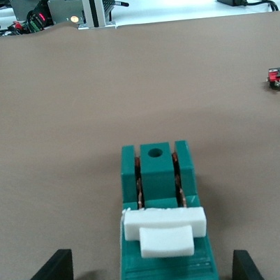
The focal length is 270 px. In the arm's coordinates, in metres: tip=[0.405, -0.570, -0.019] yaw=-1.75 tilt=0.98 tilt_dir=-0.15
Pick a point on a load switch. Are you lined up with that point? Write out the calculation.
Load switch: at (170, 272)
Where the gripper would land, going straight down: (152, 266)
Error right in the picture ≈ 0.013 m
Error up in the picture ≈ -0.025 m
Picture right, in the arm's axes = (cos(yaw), sin(yaw)) = (cos(-1.75), sin(-1.75)) = (-0.178, -0.984)
Picture up, in the arm's axes = (-sin(yaw), cos(yaw)) = (0.984, -0.178)
Move = error right × picture right + error up × picture up = 0.013 × (-0.178, -0.984) + (-0.025) × (0.984, -0.178) = (-0.027, -0.008) m
Target = tip + move = (0.405, -0.570) + (-0.027, -0.008) = (0.378, -0.578) m
Distance to move = √((-0.027)² + (-0.008)²) = 0.028 m
Lined up (within 0.02 m)? 0.028 ≥ 0.02, so no
